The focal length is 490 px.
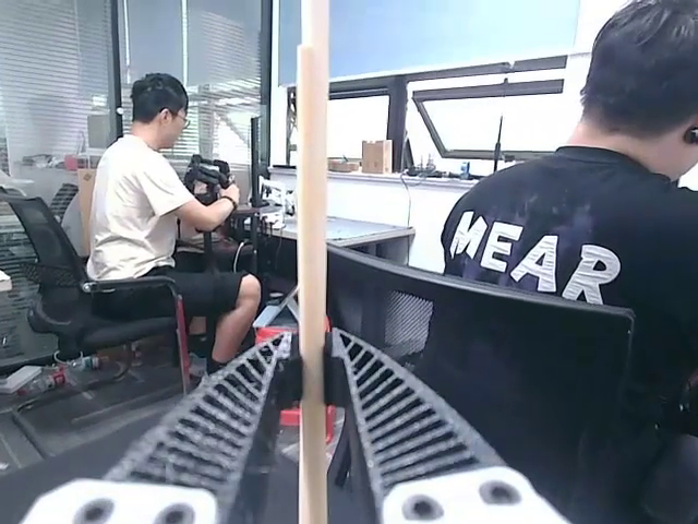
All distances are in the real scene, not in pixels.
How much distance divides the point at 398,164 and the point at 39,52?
2.074 metres

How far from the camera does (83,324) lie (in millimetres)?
1694

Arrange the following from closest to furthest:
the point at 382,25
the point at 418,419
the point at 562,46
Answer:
1. the point at 418,419
2. the point at 562,46
3. the point at 382,25

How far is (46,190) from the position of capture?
278.1 cm

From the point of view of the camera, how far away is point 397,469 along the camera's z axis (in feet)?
0.285

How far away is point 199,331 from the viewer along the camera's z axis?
2041 mm

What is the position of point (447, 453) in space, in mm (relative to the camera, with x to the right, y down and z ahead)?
(19, 36, 90)

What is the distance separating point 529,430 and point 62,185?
2962 mm

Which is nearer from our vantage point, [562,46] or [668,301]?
[668,301]

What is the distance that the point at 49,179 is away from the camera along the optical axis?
2790 millimetres

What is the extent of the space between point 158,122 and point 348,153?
1.551 m

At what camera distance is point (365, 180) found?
280.3 centimetres

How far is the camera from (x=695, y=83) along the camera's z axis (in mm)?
616

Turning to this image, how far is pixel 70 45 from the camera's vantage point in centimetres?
280.7

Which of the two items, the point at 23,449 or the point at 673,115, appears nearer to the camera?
the point at 673,115

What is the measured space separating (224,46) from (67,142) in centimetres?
123.3

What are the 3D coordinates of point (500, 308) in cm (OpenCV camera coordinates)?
(17.5, 6.0, 55.2)

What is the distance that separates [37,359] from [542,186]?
7.492 ft

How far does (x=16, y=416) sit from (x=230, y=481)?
2123mm

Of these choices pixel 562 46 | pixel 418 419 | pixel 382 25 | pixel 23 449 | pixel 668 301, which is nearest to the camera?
pixel 418 419

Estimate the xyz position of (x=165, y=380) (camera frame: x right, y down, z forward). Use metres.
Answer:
(-0.724, 0.513, 2.027)

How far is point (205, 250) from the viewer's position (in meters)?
2.036

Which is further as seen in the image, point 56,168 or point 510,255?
point 56,168
